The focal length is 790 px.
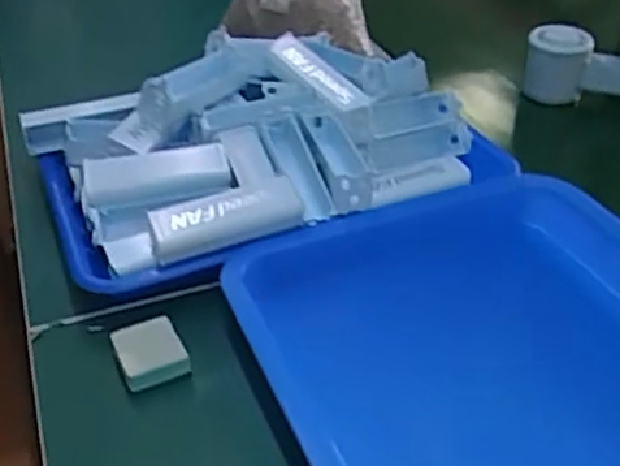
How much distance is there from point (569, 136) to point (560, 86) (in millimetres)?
63

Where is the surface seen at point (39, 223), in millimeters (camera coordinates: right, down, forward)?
(-207, -7, 600)

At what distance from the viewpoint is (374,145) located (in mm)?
608

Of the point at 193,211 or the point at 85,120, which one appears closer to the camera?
the point at 193,211

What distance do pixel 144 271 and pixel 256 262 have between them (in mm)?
74

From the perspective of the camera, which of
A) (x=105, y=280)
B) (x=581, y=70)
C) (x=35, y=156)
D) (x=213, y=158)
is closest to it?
(x=105, y=280)

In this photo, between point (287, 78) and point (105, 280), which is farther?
point (287, 78)

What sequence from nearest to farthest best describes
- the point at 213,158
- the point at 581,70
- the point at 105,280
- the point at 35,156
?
the point at 105,280
the point at 213,158
the point at 35,156
the point at 581,70

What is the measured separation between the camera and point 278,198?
1.756 ft

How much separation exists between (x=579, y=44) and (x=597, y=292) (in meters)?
0.32

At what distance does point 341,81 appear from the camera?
2.172ft

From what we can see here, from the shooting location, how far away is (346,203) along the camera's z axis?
55.3 cm

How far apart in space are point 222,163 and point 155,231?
10.3 cm

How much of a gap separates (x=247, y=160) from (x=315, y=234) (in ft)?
0.34

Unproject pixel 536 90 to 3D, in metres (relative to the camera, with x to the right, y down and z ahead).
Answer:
(0.219, -0.138, 0.763)

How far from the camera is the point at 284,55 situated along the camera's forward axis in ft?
2.28

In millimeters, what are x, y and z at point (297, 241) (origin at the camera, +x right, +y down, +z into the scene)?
(-9, 6, 535)

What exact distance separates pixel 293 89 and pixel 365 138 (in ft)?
0.29

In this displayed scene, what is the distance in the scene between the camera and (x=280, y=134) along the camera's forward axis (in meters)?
0.62

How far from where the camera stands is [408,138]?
0.62 m

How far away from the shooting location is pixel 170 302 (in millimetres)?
535

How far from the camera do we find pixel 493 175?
600mm

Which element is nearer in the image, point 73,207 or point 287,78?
point 73,207
